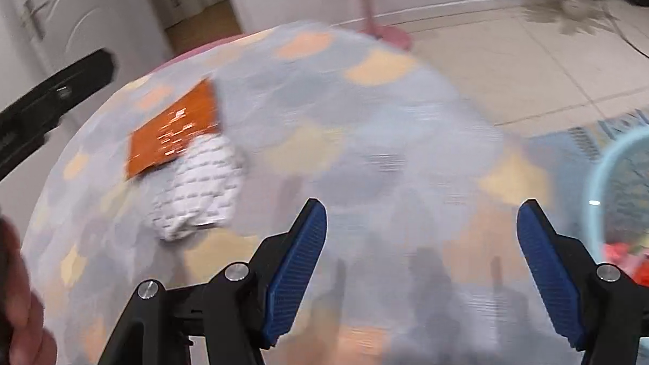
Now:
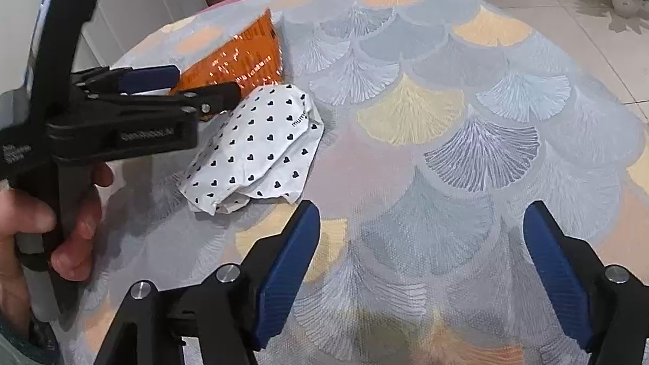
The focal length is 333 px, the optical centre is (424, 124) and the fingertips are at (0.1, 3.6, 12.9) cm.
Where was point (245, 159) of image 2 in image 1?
[189, 197]
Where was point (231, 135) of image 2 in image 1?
[178, 178]
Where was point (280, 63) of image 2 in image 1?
[215, 116]
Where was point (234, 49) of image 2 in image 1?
[181, 108]
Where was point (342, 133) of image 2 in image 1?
[259, 170]
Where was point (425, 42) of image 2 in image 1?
[325, 86]
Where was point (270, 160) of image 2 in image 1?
[207, 196]
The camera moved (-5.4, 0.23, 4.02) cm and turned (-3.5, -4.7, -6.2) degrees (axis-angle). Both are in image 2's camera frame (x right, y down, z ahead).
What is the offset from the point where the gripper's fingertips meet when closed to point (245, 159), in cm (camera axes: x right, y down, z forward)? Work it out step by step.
Match in image 1: (189, 197)
Lens distortion: too large to triangulate
Depth ≈ 15.5 cm
Right of the camera ≈ -9.4 cm
Down from the camera ≈ 1.8 cm
From the fingertips = (right, down, depth) - fingertips = (-9.4, 1.8, 15.5) - (0.1, 3.6, 12.9) = (-9.5, -1.8, 2.6) cm
If I closed now, would that point be between the fingertips? no
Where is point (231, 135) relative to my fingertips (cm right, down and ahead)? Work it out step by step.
Match in image 1: (178, 178)
Lens distortion: too large to triangulate
Depth ≈ 16.7 cm
Right of the camera ≈ -11.0 cm
Down from the camera ≈ 0.6 cm
From the fingertips = (right, down, depth) - fingertips = (-11.0, 0.6, 16.7) - (0.1, 3.6, 12.9) = (-11.1, -3.0, 3.8) cm
If I closed now, would that point be between the fingertips? no
